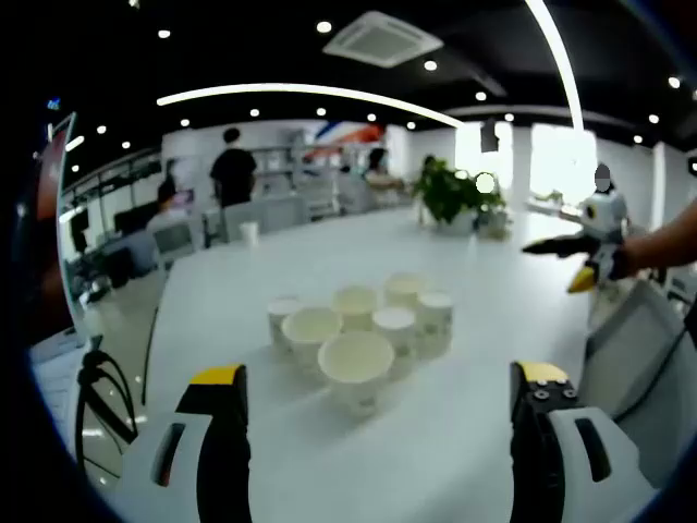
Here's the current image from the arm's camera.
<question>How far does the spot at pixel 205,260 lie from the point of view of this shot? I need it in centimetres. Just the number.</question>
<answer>72.1</answer>
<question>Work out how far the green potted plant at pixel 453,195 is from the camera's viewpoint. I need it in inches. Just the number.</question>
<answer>31.5</answer>
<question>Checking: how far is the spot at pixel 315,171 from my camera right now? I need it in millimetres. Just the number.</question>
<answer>4938</answer>
